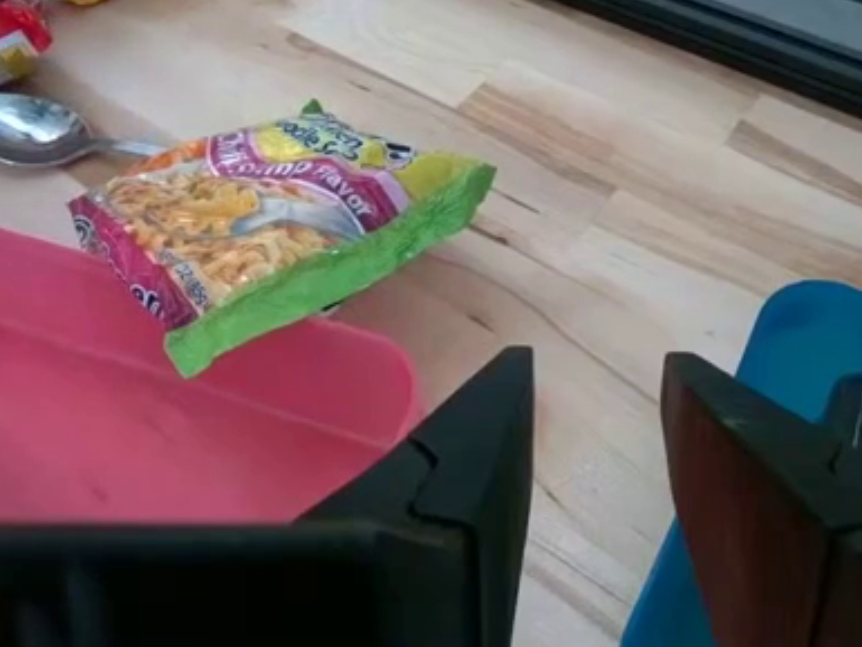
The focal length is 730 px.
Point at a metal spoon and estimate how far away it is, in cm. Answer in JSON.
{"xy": [27, 130], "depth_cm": 33.2}
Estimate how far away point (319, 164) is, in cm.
24.0
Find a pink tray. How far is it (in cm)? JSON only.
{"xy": [12, 413], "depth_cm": 26.6}
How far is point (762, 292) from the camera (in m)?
0.28
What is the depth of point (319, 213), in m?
0.22
